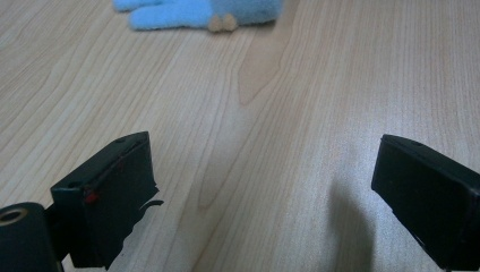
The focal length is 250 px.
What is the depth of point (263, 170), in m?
0.117
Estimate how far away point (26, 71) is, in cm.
16.2
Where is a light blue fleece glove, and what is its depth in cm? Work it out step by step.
Pixel: (219, 15)
Opposite edges: (130, 15), (277, 15)
Span in pixels = 277 - 130 = 147 px
Actual span ≈ 10.1 cm
Depth = focal length × actual span / span in pixels = 250 × 10.1 / 147 = 17.2 cm
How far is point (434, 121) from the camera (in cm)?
12.2
